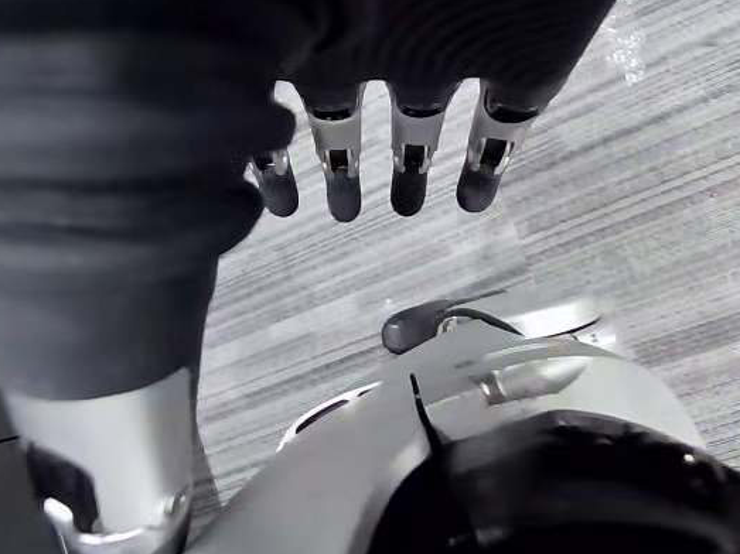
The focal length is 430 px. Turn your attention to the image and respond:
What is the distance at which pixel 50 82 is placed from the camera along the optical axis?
0.04 meters

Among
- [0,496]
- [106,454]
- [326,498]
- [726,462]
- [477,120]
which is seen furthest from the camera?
[726,462]

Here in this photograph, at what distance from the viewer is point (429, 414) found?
170mm

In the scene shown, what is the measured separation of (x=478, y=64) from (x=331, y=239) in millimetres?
566

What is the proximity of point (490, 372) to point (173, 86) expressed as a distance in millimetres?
140

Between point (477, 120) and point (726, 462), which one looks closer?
point (477, 120)

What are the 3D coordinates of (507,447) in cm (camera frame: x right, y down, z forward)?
(2.5, 3.1, 7.7)

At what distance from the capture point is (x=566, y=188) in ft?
1.76

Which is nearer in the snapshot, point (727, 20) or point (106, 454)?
point (106, 454)

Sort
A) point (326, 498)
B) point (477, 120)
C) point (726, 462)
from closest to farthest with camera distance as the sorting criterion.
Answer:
point (326, 498), point (477, 120), point (726, 462)

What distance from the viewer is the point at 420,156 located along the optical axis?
162 mm

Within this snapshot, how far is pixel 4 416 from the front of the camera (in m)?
0.45

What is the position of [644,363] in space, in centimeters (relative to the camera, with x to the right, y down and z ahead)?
(32.5, 10.3, 50.0)

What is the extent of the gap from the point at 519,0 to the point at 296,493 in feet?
0.32

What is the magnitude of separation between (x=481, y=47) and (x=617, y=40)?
59.6 centimetres

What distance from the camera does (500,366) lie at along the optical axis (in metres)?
0.16

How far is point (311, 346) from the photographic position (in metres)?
0.64

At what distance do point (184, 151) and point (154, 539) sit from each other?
0.07m

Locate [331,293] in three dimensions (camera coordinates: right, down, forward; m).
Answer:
(-0.057, 0.024, 0.634)

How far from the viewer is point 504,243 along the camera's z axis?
558 mm

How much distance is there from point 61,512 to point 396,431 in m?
0.07

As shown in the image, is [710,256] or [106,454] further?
[710,256]

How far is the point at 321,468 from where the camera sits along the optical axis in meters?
0.10
